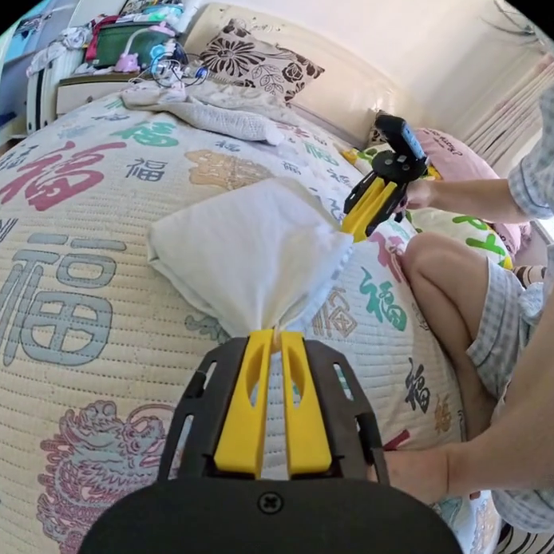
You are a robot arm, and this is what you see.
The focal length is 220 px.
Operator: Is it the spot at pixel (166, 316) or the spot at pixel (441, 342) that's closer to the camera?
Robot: the spot at pixel (166, 316)
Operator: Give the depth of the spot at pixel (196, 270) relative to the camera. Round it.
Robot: around 0.19 metres
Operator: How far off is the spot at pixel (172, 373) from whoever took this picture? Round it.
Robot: around 0.15 metres
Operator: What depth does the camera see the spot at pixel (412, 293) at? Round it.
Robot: around 0.45 metres
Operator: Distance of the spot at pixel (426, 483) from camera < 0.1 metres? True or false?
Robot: false
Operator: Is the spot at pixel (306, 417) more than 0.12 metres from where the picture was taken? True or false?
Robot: false
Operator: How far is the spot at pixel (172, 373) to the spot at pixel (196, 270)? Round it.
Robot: around 0.09 metres
